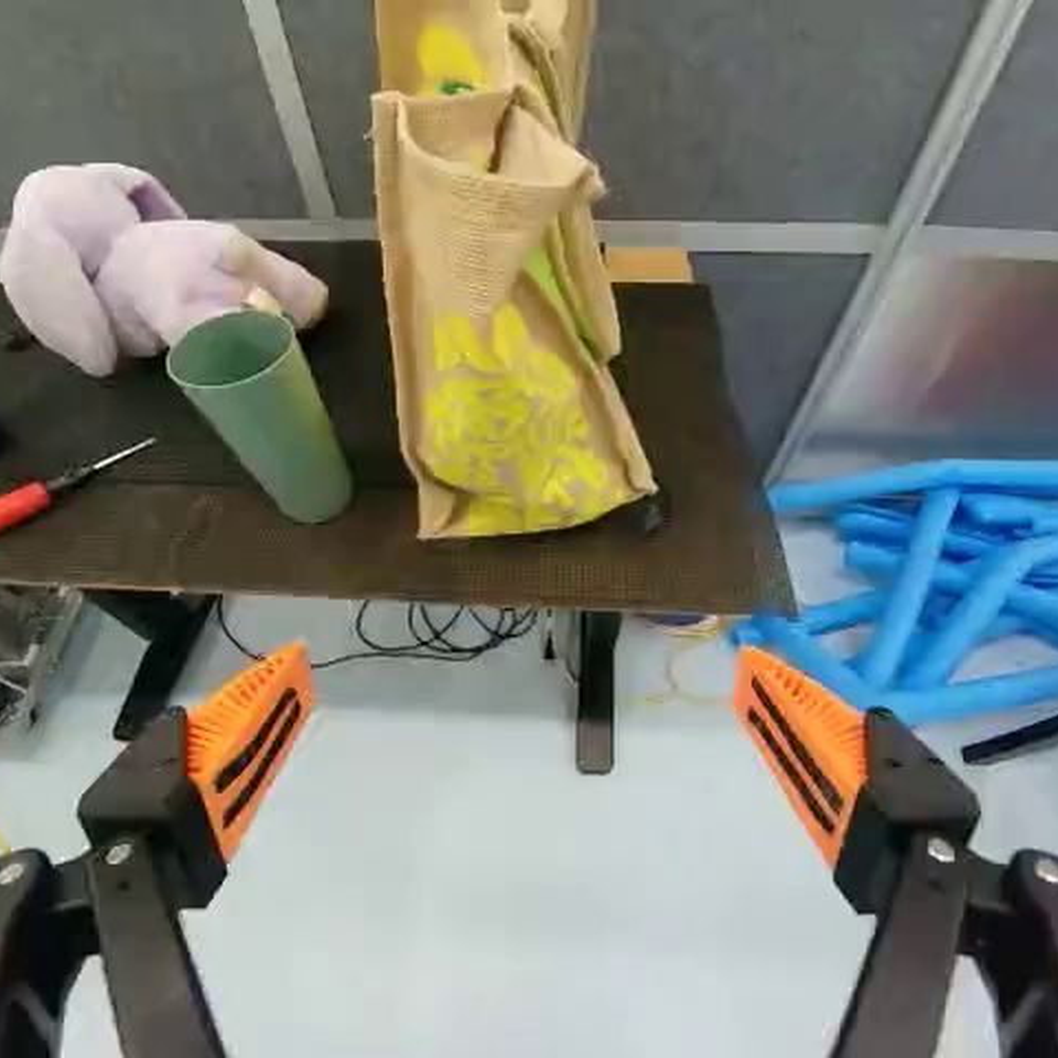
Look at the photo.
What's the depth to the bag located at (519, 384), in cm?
30.2 cm
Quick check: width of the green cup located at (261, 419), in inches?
3.3 in
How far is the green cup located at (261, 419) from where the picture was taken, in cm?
38.0 cm
